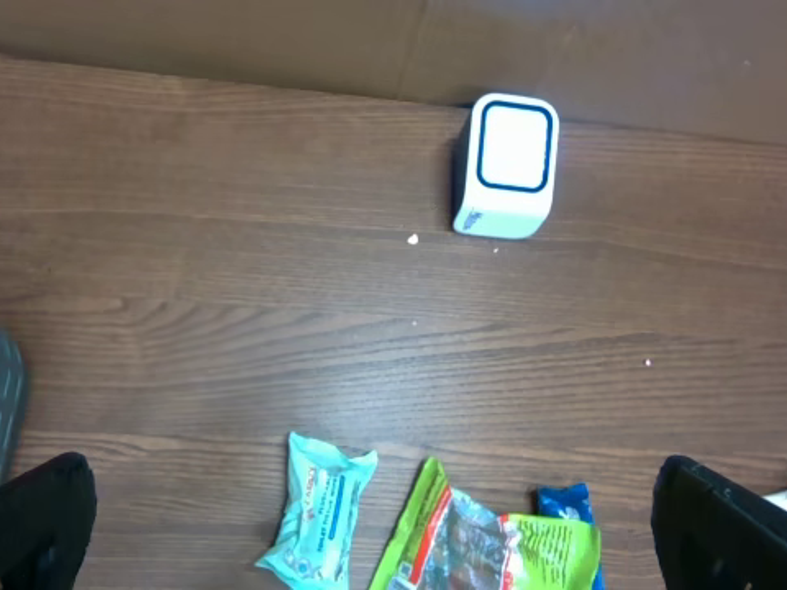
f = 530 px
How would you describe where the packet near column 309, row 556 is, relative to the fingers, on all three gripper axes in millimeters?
Left by 46 millimetres, down by 297 millimetres, forward by 215 millimetres.
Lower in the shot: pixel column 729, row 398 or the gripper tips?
The gripper tips.
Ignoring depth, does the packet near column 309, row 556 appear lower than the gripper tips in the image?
Yes.
